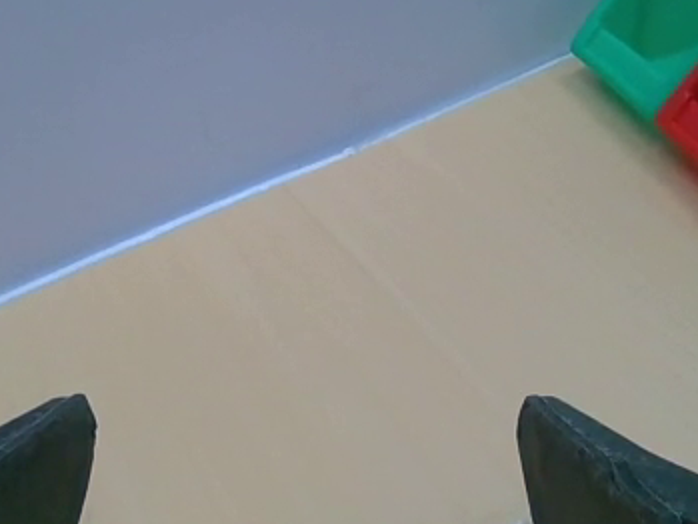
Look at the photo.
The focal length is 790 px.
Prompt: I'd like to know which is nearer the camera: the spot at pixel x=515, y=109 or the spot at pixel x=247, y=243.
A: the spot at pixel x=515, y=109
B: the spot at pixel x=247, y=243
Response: B

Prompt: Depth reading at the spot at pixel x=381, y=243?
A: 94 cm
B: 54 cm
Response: B

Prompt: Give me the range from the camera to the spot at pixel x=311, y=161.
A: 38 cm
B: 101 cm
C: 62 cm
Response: C

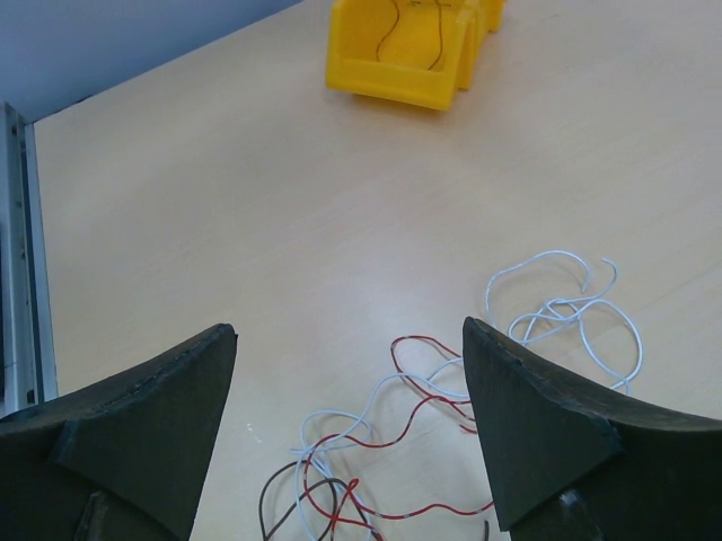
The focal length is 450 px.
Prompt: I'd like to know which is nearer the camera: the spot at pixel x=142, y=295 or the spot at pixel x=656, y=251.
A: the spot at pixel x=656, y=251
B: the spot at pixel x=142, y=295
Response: A

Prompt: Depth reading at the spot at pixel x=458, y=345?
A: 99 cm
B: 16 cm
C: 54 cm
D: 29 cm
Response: D

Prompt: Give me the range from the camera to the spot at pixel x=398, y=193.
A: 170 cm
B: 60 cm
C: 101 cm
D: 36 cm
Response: D

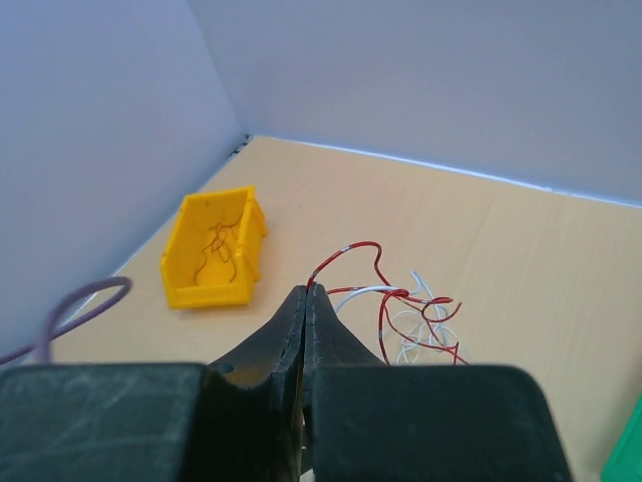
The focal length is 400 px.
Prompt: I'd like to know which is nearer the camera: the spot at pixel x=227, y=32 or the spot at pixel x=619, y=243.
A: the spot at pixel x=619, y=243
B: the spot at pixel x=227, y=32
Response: A

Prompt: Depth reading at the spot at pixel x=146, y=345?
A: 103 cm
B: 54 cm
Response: B

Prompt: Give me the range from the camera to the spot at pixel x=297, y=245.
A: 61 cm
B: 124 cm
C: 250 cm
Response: A

